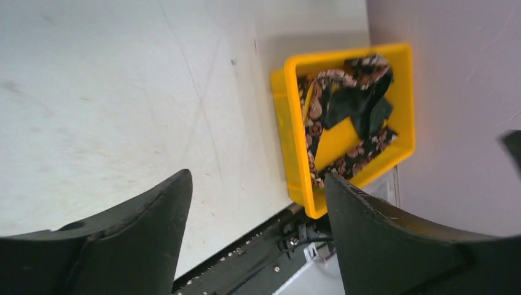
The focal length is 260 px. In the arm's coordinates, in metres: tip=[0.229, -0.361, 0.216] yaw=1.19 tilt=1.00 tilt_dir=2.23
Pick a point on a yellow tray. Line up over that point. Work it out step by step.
Yellow tray: pixel (339, 139)
Spot straight below the gripper: (151, 153)
Gap right in the picture ~ 0.362 m
Gap up in the picture ~ 0.008 m
Picture right, in the arm's axes = (cos(yaw), sin(yaw)) = (cos(1.19), sin(1.19)) = (0.372, 0.928)
Picture up, in the arm's axes = (-sin(yaw), cos(yaw)) = (-0.928, 0.372)
Move = gap right * picture right + gap up * picture up = 0.362 * (0.372, 0.928) + 0.008 * (-0.928, 0.372) = (0.127, 0.339) m
New position = tip + move = (0.229, -0.361) + (0.127, 0.339) = (0.356, -0.022) m
Length of the move = sqrt(0.127**2 + 0.339**2) = 0.362 m
Lined up to begin with (within 0.02 m)? 0.362 >= 0.02, so no
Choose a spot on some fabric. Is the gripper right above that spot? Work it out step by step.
Fabric: pixel (360, 82)
Spot straight below the gripper: (151, 153)
Gap right in the picture ~ 0.350 m
Gap up in the picture ~ 0.113 m
Picture right, in the arm's axes = (cos(yaw), sin(yaw)) = (cos(1.19), sin(1.19)) = (0.372, 0.928)
Picture up, in the arm's axes = (-sin(yaw), cos(yaw)) = (-0.928, 0.372)
Move = gap right * picture right + gap up * picture up = 0.350 * (0.372, 0.928) + 0.113 * (-0.928, 0.372) = (0.025, 0.367) m
New position = tip + move = (0.229, -0.361) + (0.025, 0.367) = (0.254, 0.006) m
Length of the move = sqrt(0.025**2 + 0.367**2) = 0.368 m
Lined up (within 0.02 m)? 0.368 >= 0.02, so no
